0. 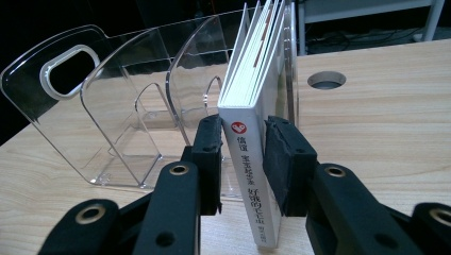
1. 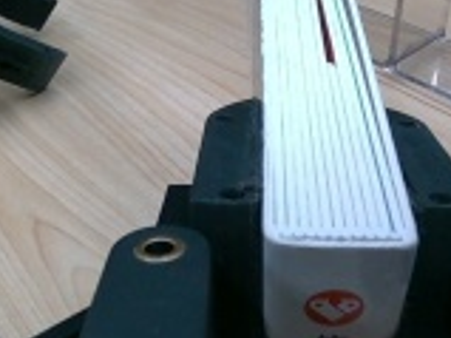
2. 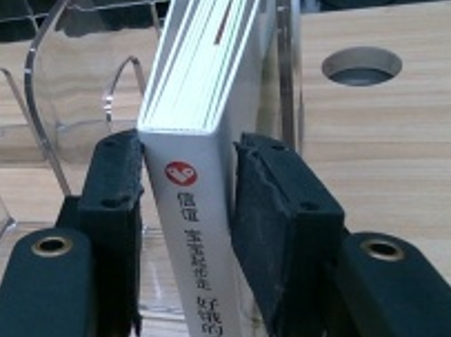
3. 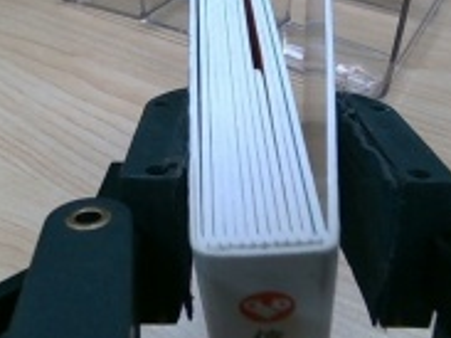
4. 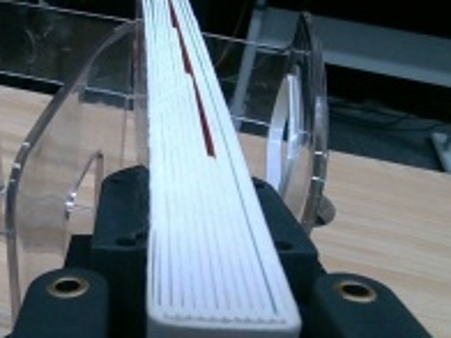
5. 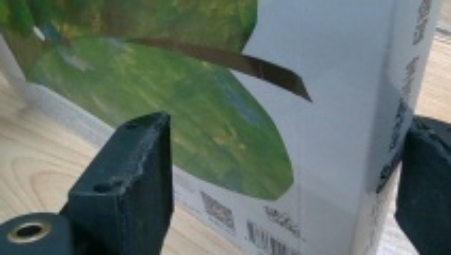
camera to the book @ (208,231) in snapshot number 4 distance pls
7.5 centimetres

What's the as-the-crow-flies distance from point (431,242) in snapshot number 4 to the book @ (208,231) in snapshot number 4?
30.7 centimetres

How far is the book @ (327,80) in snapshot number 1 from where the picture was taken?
9.2 centimetres

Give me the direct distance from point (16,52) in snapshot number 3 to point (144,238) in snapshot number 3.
28.5 centimetres

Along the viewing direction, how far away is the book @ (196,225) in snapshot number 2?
10.9 centimetres

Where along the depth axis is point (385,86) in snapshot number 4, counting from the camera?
216.0 centimetres

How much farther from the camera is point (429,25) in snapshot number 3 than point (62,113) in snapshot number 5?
12.8 centimetres

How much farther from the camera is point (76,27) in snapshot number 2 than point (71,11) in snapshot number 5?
4.4 centimetres

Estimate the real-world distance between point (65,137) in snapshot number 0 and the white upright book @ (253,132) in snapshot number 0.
23.5 centimetres

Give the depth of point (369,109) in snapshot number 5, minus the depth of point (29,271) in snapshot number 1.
-15.6 centimetres

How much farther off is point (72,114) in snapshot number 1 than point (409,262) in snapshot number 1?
22.7 centimetres

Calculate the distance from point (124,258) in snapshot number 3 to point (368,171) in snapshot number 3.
4.0 centimetres

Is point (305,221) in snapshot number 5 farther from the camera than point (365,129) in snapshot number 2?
No

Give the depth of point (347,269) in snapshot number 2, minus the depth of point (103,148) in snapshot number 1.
-20.4 centimetres

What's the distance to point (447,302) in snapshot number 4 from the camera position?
30.4 centimetres

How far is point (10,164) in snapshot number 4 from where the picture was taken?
33.4 centimetres

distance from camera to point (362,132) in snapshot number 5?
7.4 centimetres

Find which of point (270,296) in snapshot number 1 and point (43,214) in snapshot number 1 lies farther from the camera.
Point (43,214) in snapshot number 1

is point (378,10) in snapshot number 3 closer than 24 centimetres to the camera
No

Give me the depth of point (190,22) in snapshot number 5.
8.9 centimetres

